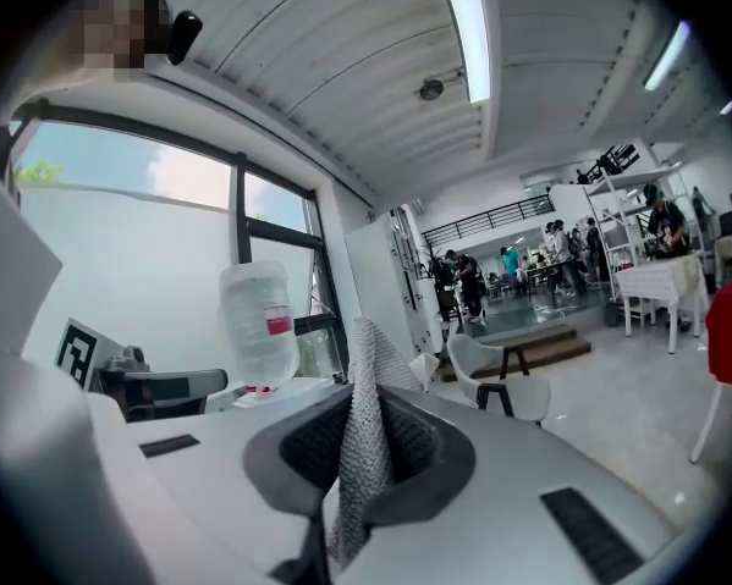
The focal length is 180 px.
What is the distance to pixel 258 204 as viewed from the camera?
1.43 meters

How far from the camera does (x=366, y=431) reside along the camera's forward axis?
8.1cm

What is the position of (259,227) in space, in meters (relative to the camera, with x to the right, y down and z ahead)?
(-0.829, -0.509, 1.291)

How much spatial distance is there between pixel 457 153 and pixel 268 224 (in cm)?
270.2

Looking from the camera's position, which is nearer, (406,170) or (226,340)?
(226,340)

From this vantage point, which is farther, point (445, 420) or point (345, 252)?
point (345, 252)

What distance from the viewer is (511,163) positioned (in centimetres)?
190.8

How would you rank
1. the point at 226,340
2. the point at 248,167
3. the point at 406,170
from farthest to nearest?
the point at 406,170
the point at 248,167
the point at 226,340

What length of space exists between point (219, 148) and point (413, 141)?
81.57 inches

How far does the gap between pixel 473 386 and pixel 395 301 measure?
964 millimetres

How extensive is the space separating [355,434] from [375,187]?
126.31 inches

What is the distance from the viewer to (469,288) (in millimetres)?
3347

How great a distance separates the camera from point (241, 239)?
3.713ft

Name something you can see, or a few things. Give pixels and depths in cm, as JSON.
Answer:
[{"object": "grey knitted cloth", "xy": [368, 456], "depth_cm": 7.3}]

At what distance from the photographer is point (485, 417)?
0.06 m

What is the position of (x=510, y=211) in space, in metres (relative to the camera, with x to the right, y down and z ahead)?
(3.635, -2.059, 3.771)

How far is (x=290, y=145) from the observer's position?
140.0cm

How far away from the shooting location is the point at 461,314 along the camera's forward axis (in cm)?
313.4
